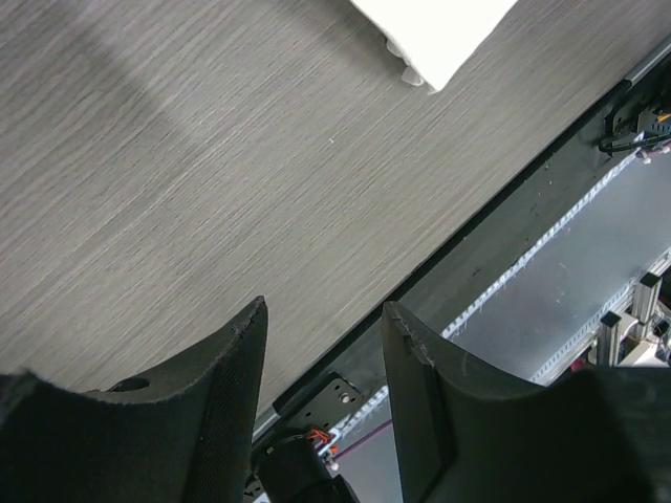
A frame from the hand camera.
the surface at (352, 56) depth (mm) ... 265
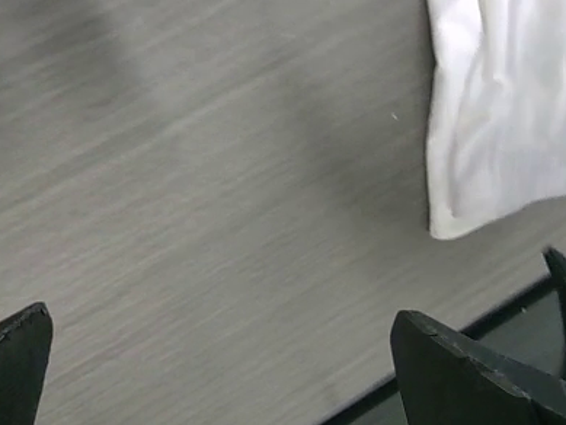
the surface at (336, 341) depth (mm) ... 349
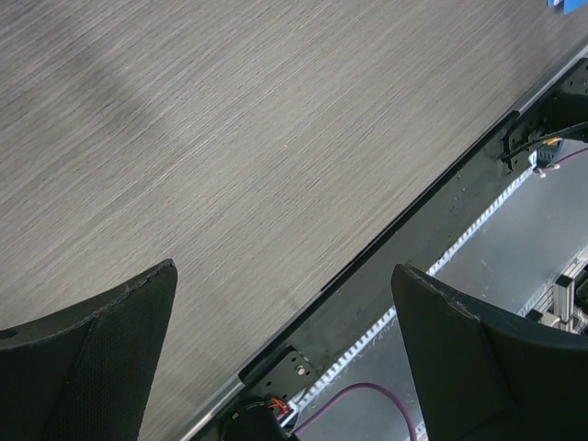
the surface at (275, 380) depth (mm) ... 440
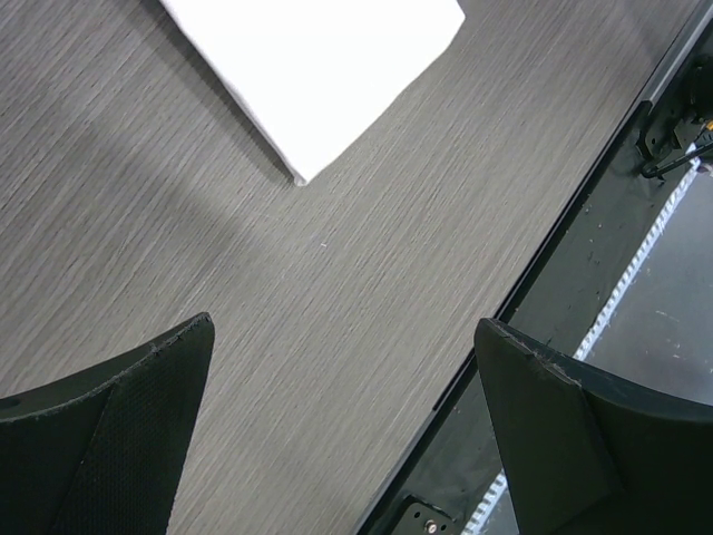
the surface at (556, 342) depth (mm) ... 437
